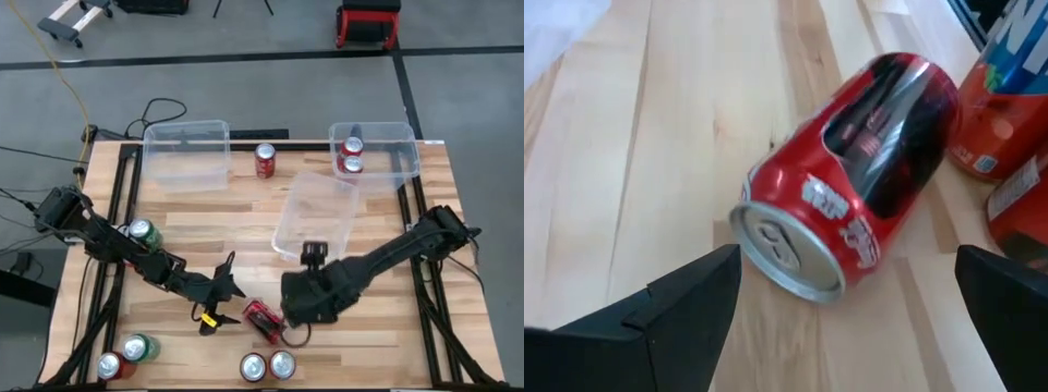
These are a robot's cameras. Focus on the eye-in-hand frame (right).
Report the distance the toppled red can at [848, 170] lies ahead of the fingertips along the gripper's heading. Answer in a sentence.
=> Along where the gripper points, the separation between its tips and the toppled red can at [848, 170] is 0.030 meters.
